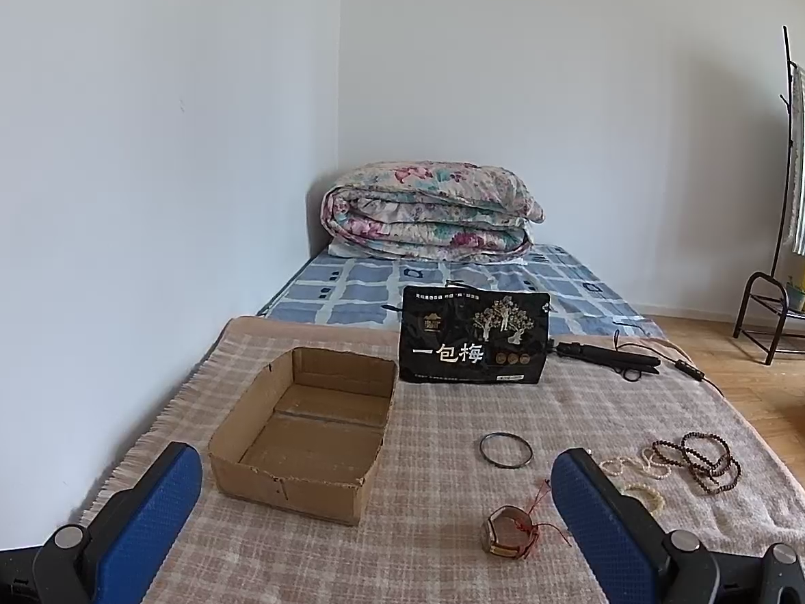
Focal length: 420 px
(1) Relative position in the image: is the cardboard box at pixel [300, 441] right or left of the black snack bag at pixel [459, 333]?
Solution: left
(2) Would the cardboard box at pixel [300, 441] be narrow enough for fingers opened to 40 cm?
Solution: yes
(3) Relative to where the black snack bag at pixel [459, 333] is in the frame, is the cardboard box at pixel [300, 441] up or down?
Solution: down
